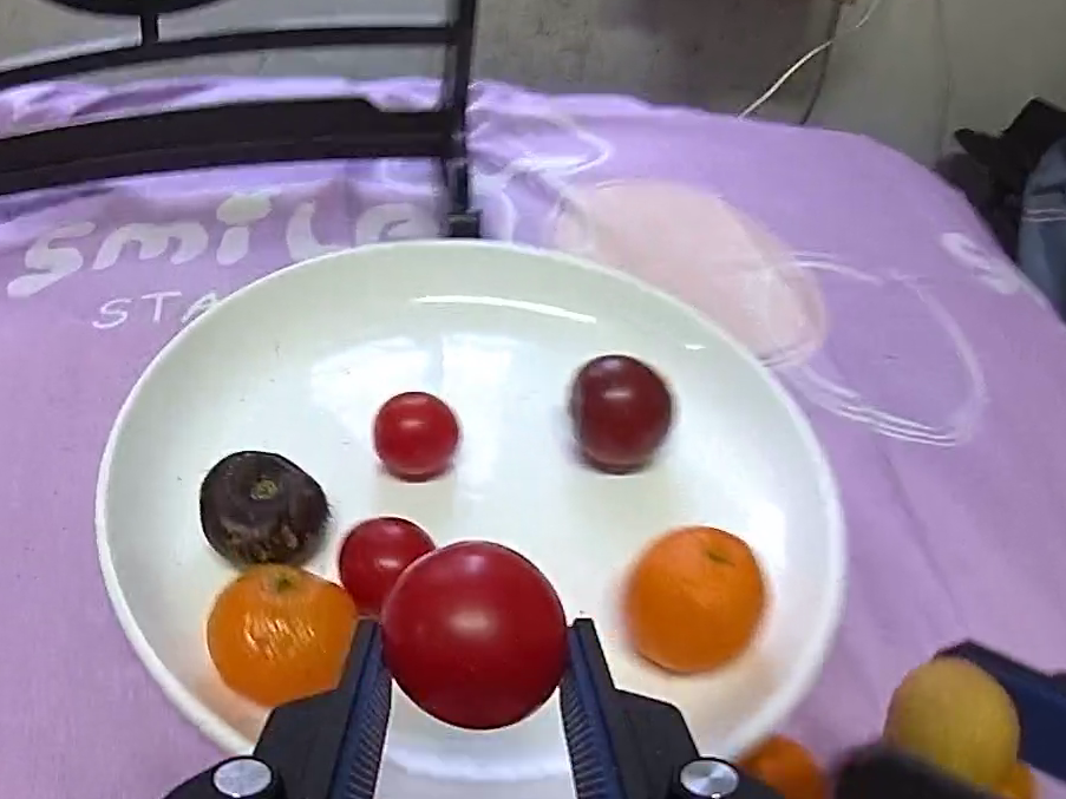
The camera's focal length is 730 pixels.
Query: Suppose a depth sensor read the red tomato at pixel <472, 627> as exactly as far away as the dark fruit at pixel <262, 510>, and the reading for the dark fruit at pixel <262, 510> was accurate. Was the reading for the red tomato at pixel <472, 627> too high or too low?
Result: too high
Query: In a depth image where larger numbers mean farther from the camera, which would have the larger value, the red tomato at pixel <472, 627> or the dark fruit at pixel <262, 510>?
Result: the dark fruit
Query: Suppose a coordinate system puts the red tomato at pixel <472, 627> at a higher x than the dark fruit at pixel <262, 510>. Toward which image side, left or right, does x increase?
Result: right
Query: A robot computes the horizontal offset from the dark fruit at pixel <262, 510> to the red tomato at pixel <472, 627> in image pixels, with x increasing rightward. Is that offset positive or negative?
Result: positive
